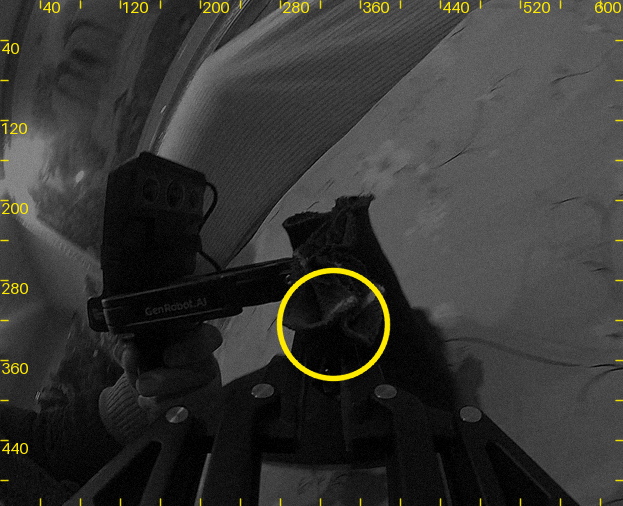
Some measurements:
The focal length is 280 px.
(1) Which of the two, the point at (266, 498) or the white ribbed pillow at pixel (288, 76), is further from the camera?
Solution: white ribbed pillow at pixel (288, 76)
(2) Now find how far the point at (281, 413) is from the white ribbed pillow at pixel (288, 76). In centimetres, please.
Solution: 58.4
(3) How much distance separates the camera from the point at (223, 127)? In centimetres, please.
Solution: 56.9
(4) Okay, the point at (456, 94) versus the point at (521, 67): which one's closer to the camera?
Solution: point at (521, 67)
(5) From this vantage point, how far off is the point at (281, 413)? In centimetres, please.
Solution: 7.0
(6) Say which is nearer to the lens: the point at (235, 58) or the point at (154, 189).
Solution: point at (154, 189)
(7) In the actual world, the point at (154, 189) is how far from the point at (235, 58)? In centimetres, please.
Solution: 48.7
